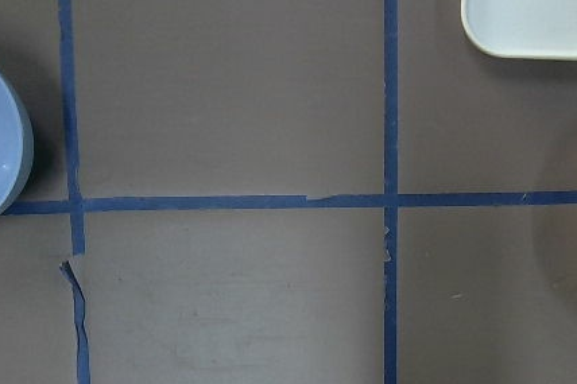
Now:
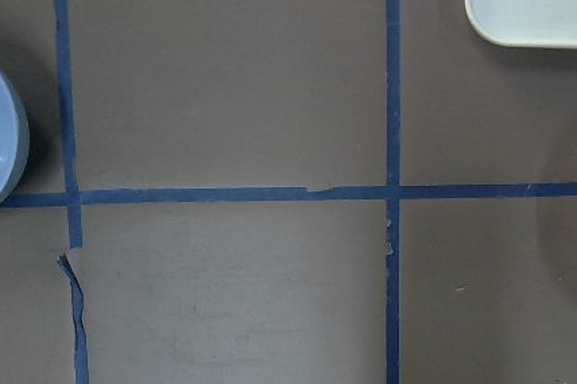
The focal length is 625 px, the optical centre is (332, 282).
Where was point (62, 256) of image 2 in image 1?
[65, 263]
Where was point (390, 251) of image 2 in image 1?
[388, 258]
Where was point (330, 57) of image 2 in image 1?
[329, 68]
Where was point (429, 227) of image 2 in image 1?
[426, 234]
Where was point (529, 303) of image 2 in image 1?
[525, 310]
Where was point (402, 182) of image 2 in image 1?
[400, 190]
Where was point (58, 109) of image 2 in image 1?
[62, 118]
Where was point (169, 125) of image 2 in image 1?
[170, 134]
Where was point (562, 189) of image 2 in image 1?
[557, 197]
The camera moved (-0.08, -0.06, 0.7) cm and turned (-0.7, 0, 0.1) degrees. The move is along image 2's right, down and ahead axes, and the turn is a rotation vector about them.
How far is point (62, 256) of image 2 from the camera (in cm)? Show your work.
Same point in image 1: (65, 263)
Lens distortion: small
Corrected for the turn = (65, 263) rotated by (0.7, 0, -0.1) degrees = (65, 256)
Shift in x = 65 − 62 = 3 px, too small to triangulate
Depth by eye ≈ 47.4 cm
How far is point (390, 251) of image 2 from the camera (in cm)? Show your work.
Same point in image 1: (388, 258)
Lens distortion: small
Corrected for the turn = (388, 258) rotated by (0.7, 0, -0.1) degrees = (388, 250)
Shift in x = 388 − 390 = -2 px, too small to triangulate
Depth by eye ≈ 47.1 cm
